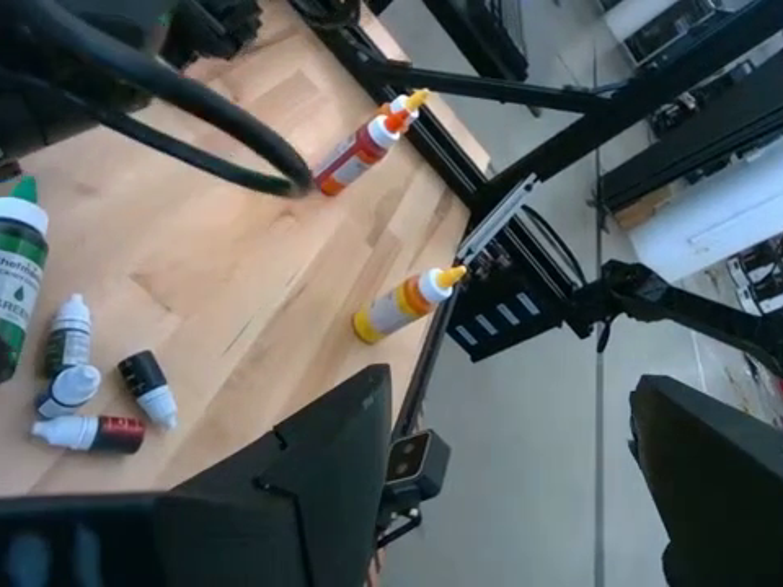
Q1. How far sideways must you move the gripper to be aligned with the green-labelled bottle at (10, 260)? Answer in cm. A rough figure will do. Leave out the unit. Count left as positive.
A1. 24

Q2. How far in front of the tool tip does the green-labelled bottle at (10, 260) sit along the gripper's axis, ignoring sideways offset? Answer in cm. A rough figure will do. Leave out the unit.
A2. 15

